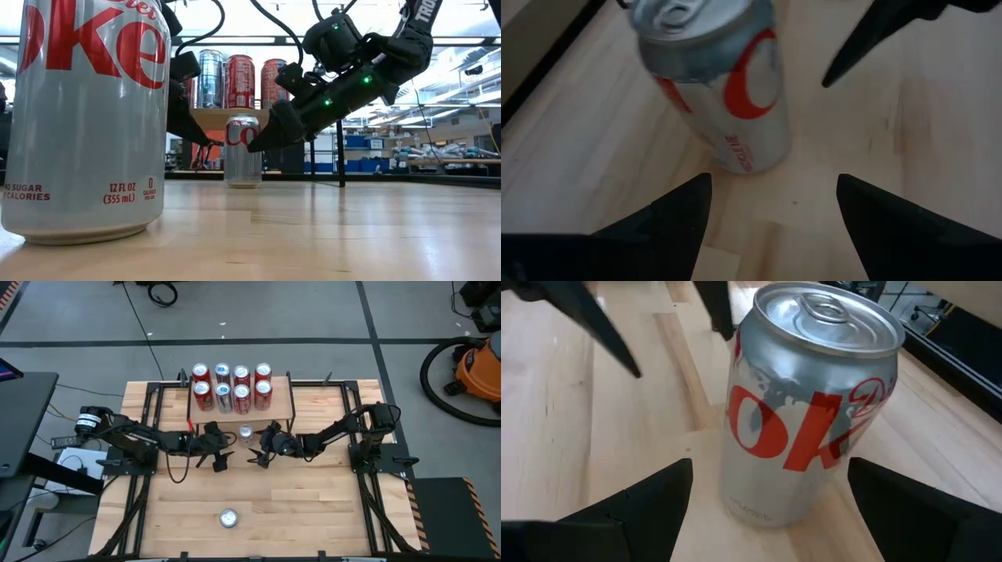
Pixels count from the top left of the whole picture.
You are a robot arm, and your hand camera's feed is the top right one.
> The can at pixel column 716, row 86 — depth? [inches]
4.2 in from the camera.
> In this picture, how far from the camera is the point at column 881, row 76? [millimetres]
The camera is 214 mm from the point at column 881, row 76.
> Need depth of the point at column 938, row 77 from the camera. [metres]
It's 0.204 m away.
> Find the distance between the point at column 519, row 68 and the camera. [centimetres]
Roughly 29.2 cm from the viewpoint.
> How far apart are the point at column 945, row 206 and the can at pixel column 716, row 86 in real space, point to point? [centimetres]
roughly 15.9 cm
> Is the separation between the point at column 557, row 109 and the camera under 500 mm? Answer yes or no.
Yes
